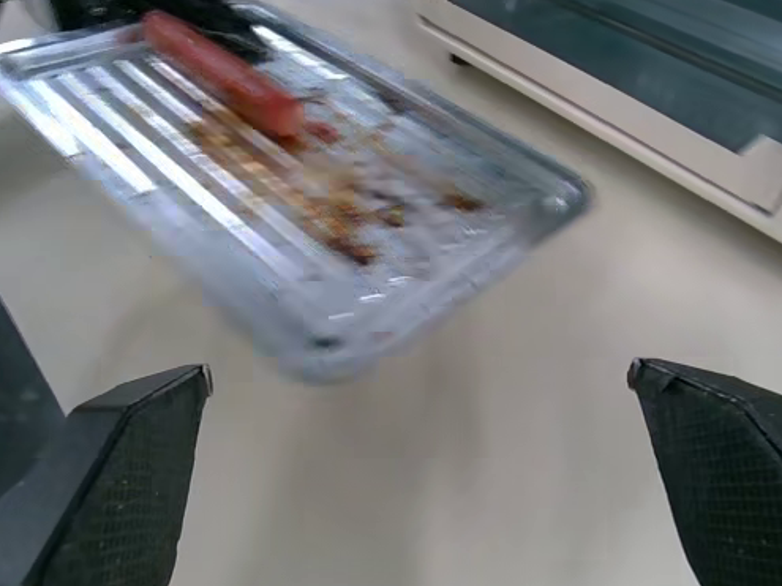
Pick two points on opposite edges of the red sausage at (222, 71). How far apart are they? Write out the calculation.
Real size ≈ 1.7 cm
Opposite edges: (209, 90), (234, 56)
Apparent size = √((234 - 209)² + (90 - 56)²) = 42 px
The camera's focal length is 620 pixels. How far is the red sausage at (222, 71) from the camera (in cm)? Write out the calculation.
Depth = focal length · real size / apparent size = 620 · 1.7 / 42 = 25.1 cm
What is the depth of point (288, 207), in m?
0.203
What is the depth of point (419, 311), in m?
0.173
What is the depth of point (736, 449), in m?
0.075
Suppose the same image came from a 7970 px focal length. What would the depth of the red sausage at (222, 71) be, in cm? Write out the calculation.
Depth = focal length · real size / apparent size = 7970 · 1.7 / 42 = 322.6 cm
